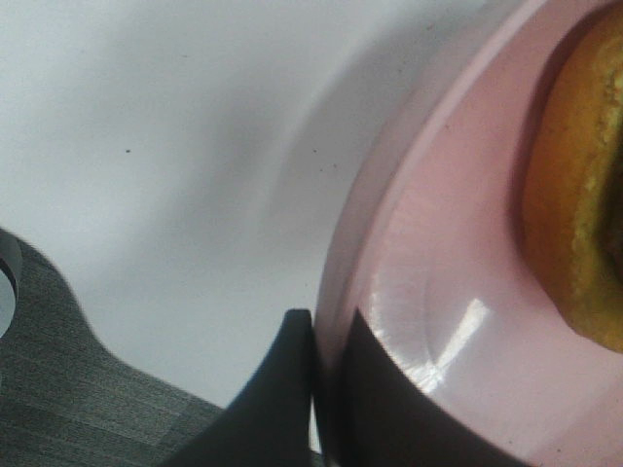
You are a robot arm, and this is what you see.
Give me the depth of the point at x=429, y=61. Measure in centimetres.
The depth of the point at x=429, y=61 is 21.0 centimeters.
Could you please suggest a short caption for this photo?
Close-up view from a robot's wrist
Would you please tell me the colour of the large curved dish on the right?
The dish is pale pink.
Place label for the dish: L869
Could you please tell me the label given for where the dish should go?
The label given for the dish is L869.
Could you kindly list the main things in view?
pink dish, rounded golden-brown object, white surface, dark tabletop, black gripper part
